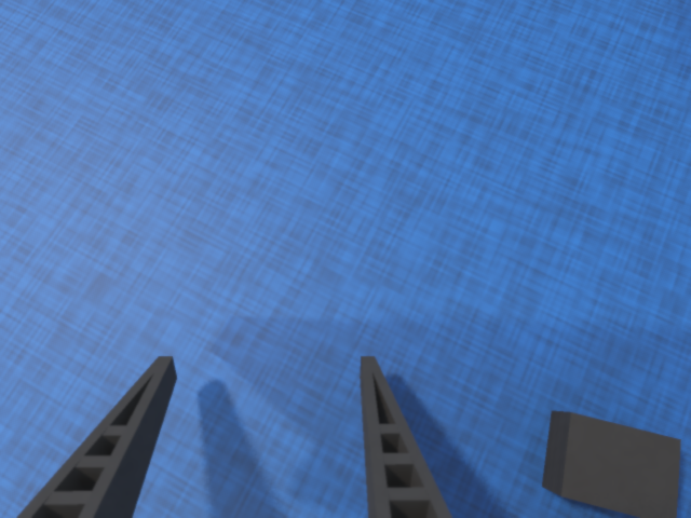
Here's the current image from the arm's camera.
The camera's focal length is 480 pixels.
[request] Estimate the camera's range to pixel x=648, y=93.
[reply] 5.4 inches
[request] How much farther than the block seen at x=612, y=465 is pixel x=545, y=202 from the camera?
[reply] 1.1 inches
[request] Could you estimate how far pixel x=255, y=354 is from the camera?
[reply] 4.7 inches
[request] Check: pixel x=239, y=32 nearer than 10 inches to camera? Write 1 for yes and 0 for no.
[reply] 1
